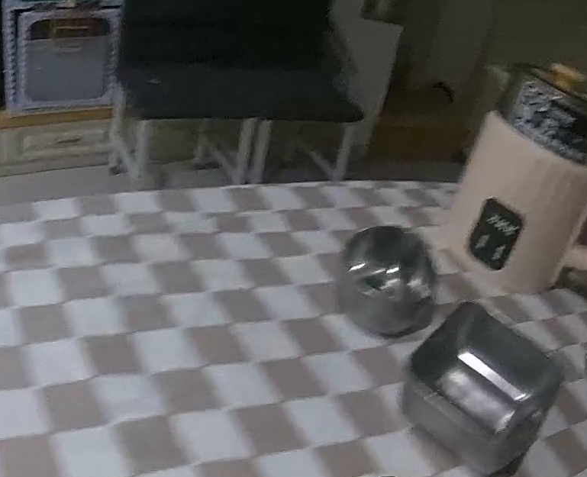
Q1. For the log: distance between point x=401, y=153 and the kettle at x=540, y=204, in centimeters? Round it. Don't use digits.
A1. two hundred thirty-five centimetres

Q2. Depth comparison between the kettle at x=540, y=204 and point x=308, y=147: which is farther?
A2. point x=308, y=147

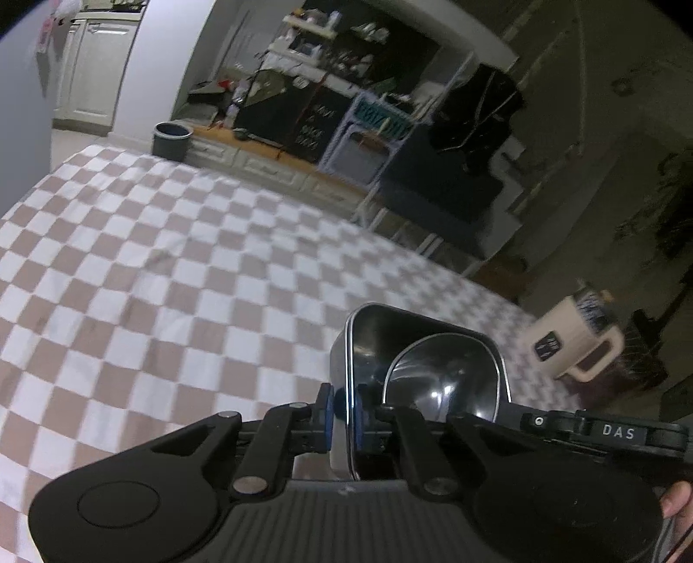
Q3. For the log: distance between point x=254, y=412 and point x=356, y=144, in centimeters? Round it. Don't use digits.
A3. one hundred ninety-one centimetres

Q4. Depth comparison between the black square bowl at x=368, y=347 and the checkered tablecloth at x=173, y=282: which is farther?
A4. the checkered tablecloth

